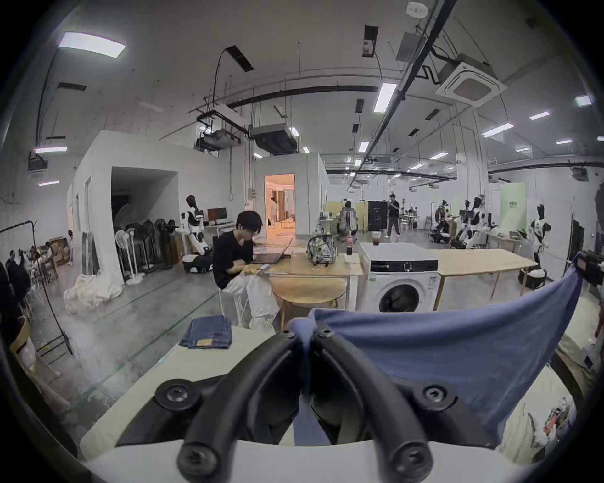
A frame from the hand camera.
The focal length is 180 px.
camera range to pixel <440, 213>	5208mm.
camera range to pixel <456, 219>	4513mm.
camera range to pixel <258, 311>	1390mm.
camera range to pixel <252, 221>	1460mm.
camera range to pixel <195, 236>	3193mm.
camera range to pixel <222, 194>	5541mm.
